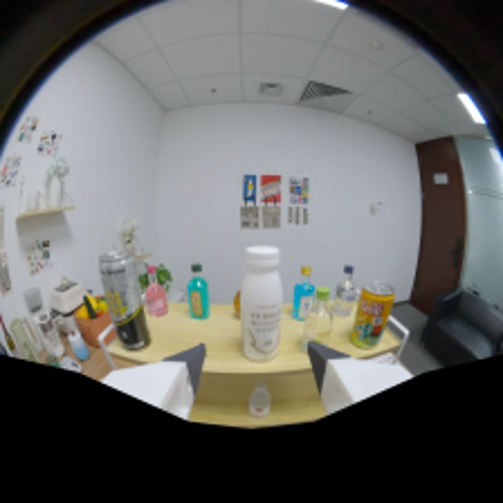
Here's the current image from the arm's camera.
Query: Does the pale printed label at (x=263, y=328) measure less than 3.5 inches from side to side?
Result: Yes.
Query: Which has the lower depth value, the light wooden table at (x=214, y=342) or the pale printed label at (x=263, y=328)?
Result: The pale printed label.
